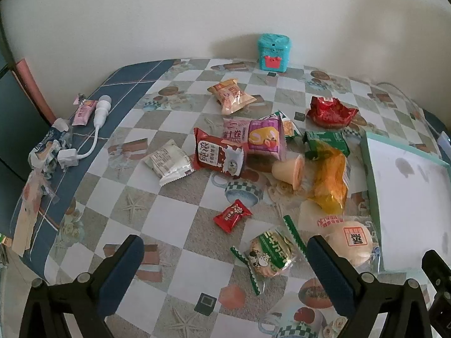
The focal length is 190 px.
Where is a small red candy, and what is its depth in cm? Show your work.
Pixel: (227, 220)
Endpoints: (220, 226), (244, 206)
Apparent size = √((244 − 220)² + (226 − 206)²) = 31 px
Real size ≈ 4.0 cm
Depth = focal length × real size ÷ apparent size = 190 × 4.0 ÷ 31 = 24.5 cm
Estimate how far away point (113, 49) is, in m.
0.521
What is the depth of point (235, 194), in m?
0.262
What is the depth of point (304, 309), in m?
0.174
